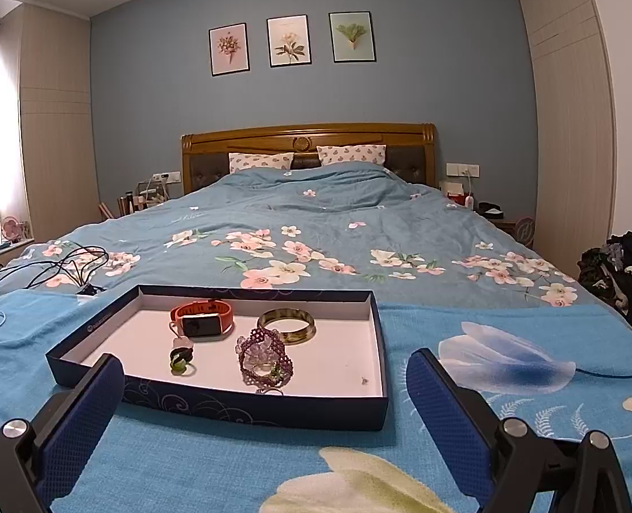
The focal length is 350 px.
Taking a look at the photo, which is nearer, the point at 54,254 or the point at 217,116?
the point at 54,254

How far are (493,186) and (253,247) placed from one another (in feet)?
6.961

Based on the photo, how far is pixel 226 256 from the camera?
72.7 centimetres

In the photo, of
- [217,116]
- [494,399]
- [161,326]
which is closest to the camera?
[494,399]

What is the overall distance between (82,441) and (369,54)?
2.534 metres

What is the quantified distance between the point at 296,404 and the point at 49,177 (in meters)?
2.766

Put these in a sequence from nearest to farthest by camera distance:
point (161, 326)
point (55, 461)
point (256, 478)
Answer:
point (55, 461), point (256, 478), point (161, 326)

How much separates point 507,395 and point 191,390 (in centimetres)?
25.4

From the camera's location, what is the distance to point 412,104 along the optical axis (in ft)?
7.160

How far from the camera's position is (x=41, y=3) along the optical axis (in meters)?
1.528

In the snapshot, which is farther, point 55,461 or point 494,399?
point 494,399

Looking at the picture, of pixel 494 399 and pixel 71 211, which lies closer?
pixel 494 399

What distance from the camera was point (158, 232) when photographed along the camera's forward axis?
1134mm

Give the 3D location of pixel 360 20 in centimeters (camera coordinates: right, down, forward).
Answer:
(37.1, -164.0, 203.0)

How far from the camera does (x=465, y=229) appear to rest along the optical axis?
1.131 m

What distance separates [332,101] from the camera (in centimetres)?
224.0

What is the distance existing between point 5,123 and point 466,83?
10.961ft

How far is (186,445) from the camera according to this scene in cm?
20.7

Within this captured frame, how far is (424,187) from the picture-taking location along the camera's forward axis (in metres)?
1.964

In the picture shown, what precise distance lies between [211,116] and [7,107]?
1.621 meters

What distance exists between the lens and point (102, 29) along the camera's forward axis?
2.175 m

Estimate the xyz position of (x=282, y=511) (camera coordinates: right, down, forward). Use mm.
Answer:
(-13, 146, 161)

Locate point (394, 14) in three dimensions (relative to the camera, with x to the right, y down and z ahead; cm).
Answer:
(62.1, -168.3, 198.7)
